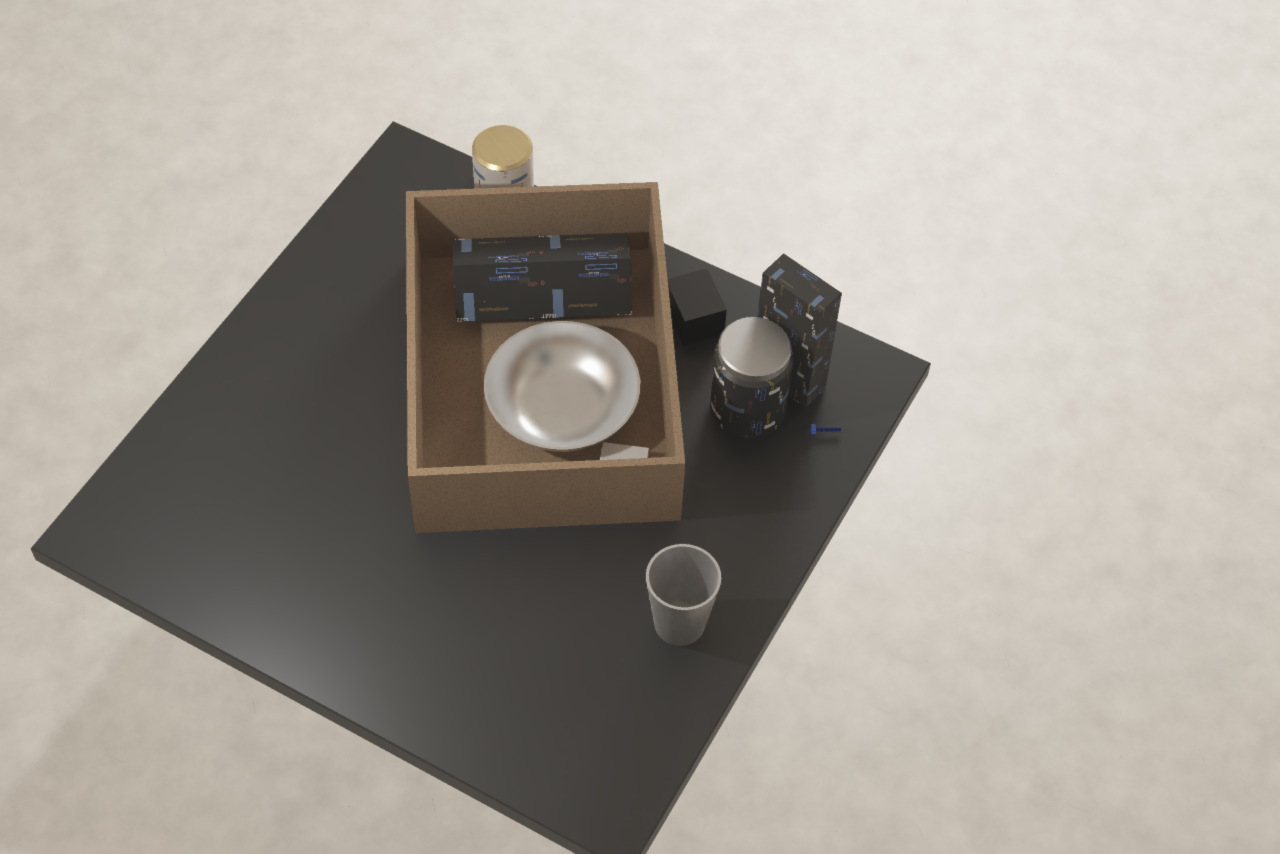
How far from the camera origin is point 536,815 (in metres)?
2.10

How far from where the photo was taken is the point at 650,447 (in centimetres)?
234.8

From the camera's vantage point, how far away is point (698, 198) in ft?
12.13

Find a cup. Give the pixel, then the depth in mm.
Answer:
[682,587], 2215 mm

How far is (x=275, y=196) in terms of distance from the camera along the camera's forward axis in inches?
144.78

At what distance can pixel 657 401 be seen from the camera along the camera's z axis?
2.38m

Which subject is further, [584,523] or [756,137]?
[756,137]

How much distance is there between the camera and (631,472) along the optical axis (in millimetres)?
2206

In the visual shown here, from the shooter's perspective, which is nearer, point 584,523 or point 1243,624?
point 584,523

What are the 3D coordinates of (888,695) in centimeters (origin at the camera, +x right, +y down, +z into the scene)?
(38.7, 41.8, 314.9)

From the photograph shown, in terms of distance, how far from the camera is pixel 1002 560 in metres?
3.29

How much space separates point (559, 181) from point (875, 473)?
0.83 m

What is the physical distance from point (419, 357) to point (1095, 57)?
79.93 inches

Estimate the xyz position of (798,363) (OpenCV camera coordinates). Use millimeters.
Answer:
(183, -73, 2334)

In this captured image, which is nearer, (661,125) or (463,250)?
(463,250)

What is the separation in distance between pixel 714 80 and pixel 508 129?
57.14 inches

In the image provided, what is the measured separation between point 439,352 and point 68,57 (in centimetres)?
178.0

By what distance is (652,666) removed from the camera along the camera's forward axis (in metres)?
2.19
